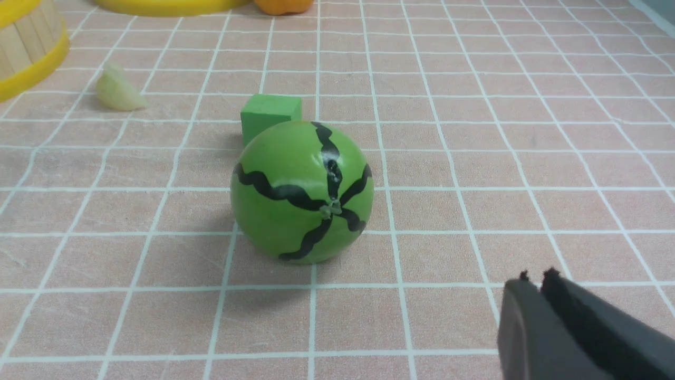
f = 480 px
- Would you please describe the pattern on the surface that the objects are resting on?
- The surface has a grid of pale lines over a pinkish-brown background.
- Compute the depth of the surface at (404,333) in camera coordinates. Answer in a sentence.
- It's 24.5 cm away.
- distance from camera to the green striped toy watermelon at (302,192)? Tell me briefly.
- Depth: 22.6 cm.
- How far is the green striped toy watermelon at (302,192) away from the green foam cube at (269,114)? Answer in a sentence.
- It comes to 11.0 cm.
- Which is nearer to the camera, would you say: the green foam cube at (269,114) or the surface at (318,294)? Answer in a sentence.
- Pretty sure it's the surface at (318,294).
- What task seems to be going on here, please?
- The gripper may be about to pick up the round object in front of it, though it isn't holding anything that can be seen, so the task isn't certain.
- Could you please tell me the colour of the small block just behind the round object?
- The small block is green.
